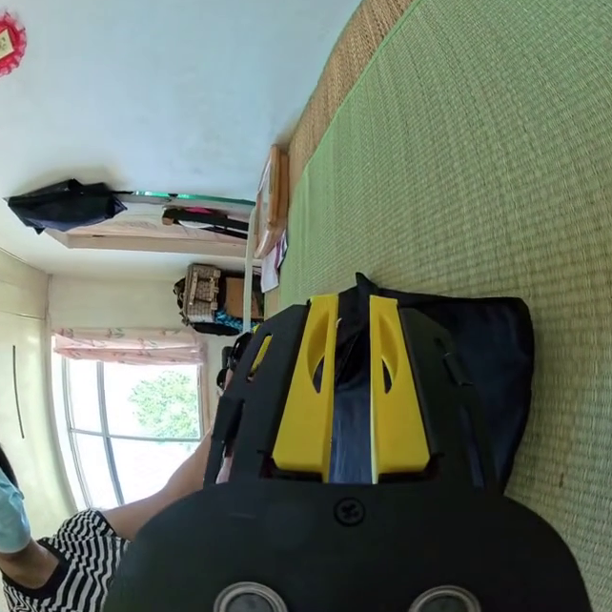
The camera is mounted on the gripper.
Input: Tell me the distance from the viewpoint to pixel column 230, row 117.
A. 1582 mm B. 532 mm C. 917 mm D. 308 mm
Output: C
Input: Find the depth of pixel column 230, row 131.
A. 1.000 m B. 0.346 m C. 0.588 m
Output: A
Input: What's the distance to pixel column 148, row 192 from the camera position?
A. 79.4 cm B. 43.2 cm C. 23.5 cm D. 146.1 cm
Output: D
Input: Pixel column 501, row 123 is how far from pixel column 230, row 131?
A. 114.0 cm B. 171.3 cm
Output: A
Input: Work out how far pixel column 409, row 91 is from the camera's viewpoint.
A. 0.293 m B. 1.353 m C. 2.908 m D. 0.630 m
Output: A
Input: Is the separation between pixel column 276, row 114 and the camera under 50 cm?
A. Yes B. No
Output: B
